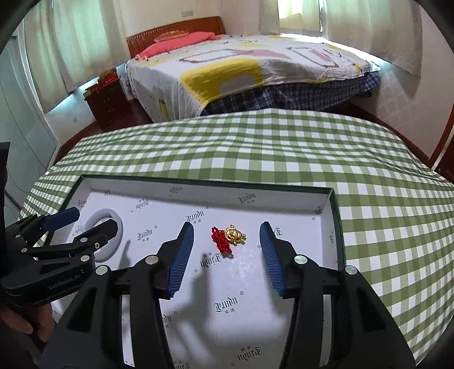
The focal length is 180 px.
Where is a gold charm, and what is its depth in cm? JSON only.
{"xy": [228, 237], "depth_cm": 14.6}
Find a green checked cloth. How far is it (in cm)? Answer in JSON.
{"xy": [283, 159], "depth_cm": 20.0}
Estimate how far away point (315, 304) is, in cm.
4.7
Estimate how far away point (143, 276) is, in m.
0.063
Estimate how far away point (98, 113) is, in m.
1.480
